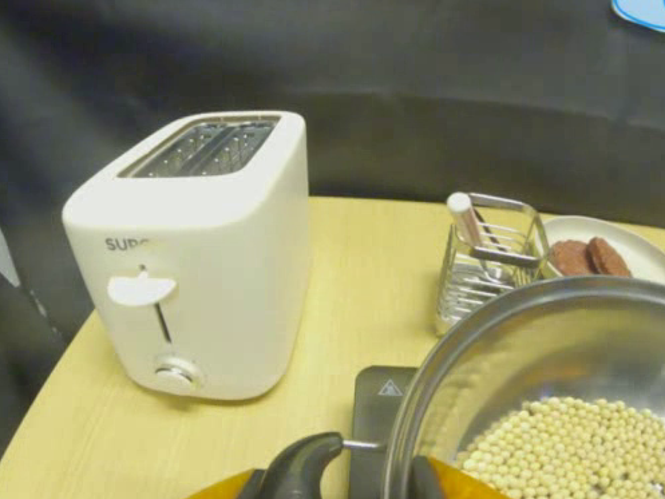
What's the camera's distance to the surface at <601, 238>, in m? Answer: I'd say 0.474 meters.
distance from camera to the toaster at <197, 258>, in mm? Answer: The camera is 222 millimeters from the toaster at <197, 258>.
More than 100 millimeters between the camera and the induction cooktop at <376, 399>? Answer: Yes.
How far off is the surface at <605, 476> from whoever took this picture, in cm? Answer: Roughly 16.2 centimeters.
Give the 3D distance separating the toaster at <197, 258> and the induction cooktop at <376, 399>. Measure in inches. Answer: It comes to 5.7 inches.
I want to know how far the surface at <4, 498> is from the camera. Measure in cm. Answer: Somewhere near 19.5 centimeters.
